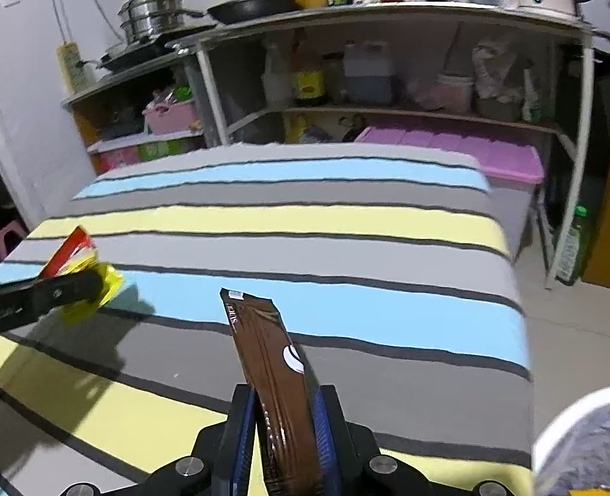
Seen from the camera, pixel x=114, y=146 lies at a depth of 1.28 metres.
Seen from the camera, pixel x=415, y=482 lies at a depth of 0.06 metres.
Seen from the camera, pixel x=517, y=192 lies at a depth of 0.81 metres.
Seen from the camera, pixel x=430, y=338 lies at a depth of 0.19 metres.
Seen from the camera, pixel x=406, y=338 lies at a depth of 0.19 metres.
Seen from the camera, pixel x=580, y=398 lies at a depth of 0.60 metres.
